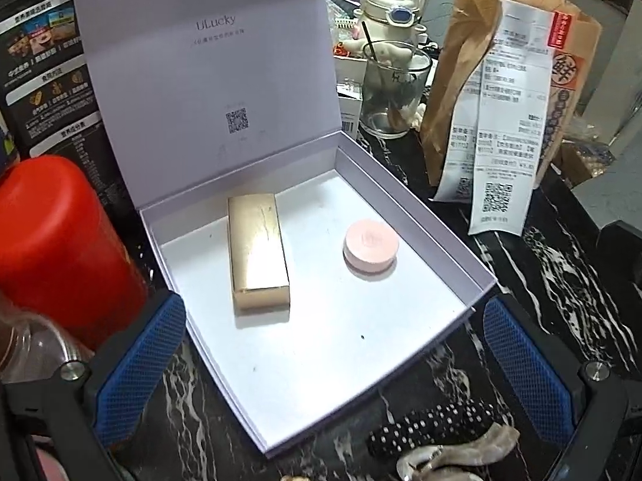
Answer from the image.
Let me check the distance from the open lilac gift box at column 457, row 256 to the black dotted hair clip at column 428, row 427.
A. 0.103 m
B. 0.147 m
B
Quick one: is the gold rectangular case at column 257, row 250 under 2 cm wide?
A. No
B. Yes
A
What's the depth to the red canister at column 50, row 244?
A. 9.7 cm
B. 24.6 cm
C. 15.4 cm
C
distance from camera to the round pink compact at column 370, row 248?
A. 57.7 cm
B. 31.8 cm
B
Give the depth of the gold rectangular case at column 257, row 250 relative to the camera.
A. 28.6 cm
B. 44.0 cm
A
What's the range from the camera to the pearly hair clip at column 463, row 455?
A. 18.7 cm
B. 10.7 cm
A
